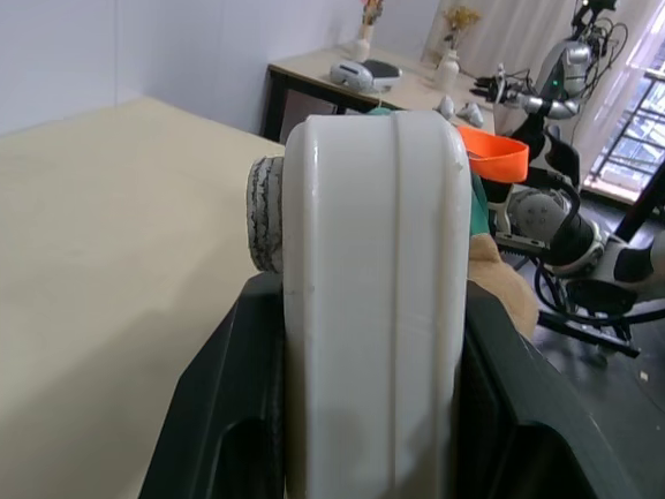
Query: How far is the surface at (395, 163) located from the surface at (281, 237)? A rough figure will do.
Result: 2 centimetres
Query: How far is the surface at (337, 310) located from the surface at (270, 356)? A rough figure will do.
Result: 1 centimetre
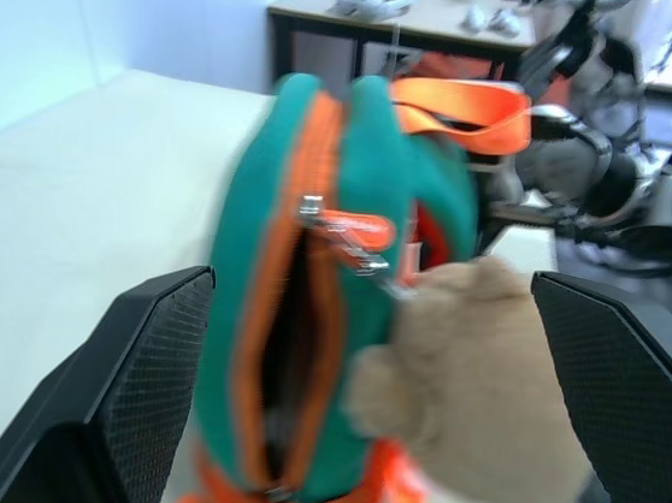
Query: How far is the surface at (159, 479) located from the surface at (602, 418)? A rough figure will do.
Result: 7 centimetres
Query: How far is the surface at (373, 160) located from the surface at (625, 166)? A rough figure will do.
Result: 26 centimetres
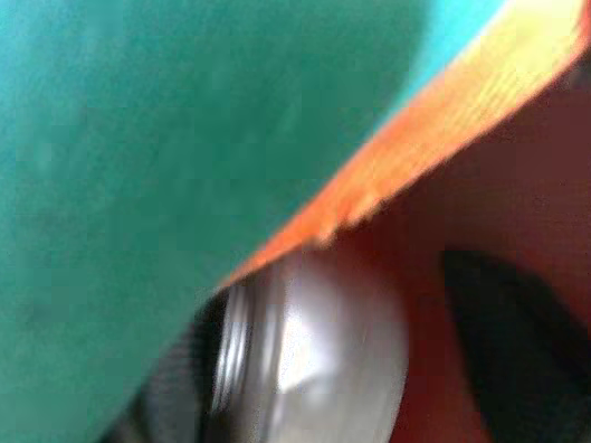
Query: How far is the surface at (118, 90) located from the surface at (113, 398)? A rough figure will do.
Result: 4 centimetres
Query: How far is the surface at (476, 269) located from the surface at (19, 396)? A rough figure will do.
Result: 8 centimetres
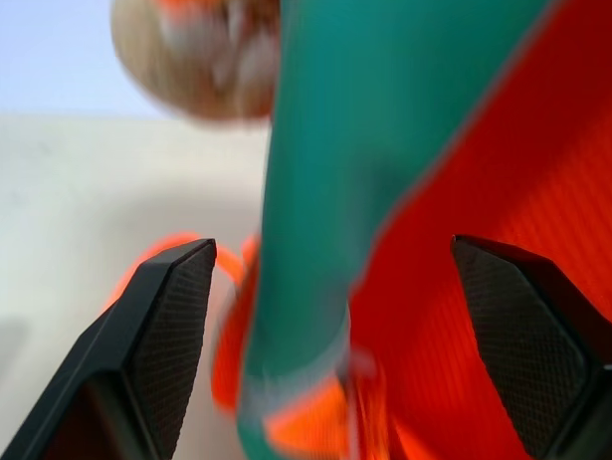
Query: How far is the surface at (510, 413) located from the surface at (135, 336)? A rough figure will do.
Result: 7 centimetres
Query: How far is the surface at (173, 424) located from the surface at (509, 264)? A rough figure will do.
Result: 7 centimetres
